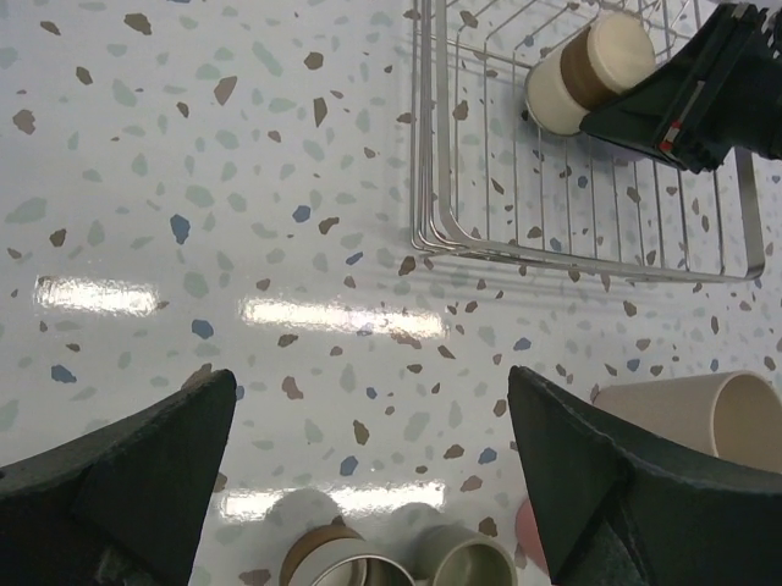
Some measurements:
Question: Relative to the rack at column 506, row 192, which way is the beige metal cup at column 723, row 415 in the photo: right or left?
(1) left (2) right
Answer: 2

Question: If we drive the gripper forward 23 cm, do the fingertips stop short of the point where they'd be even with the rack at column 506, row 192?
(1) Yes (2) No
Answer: 1

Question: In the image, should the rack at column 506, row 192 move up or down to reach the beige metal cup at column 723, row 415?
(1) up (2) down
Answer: 2

